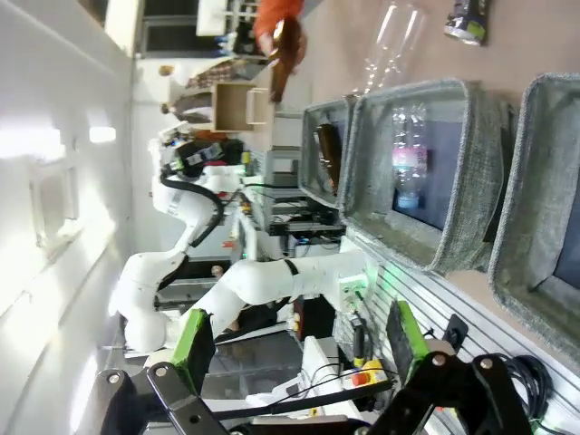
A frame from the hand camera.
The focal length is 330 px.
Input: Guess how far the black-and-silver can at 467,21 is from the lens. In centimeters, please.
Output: roughly 31.6 cm
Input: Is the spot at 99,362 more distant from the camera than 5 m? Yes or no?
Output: no
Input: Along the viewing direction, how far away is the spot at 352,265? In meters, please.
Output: roughly 0.939 m
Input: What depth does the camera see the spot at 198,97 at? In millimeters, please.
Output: roughly 4374 mm
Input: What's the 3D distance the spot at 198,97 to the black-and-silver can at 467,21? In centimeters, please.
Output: roughly 461.7 cm
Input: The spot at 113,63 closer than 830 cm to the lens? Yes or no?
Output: yes
